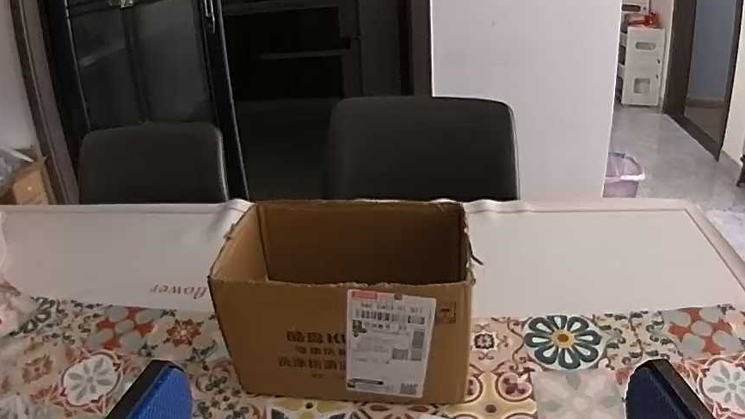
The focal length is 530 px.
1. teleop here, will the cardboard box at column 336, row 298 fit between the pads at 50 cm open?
yes
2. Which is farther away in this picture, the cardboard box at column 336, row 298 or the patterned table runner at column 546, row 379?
The patterned table runner sits farther back.
